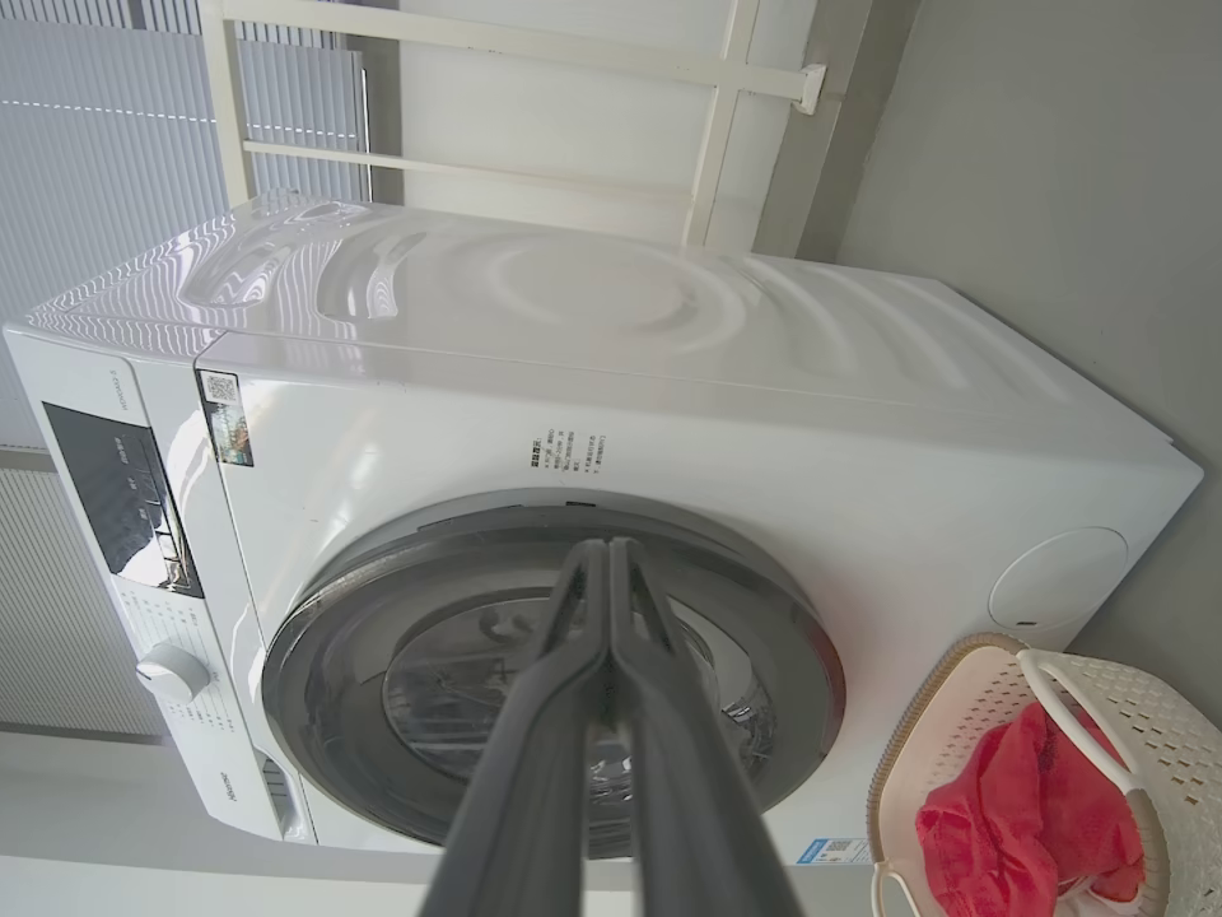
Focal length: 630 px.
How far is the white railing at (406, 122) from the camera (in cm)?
107.7
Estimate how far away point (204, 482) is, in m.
0.42
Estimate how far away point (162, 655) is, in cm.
50.6
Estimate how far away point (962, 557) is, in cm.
46.4
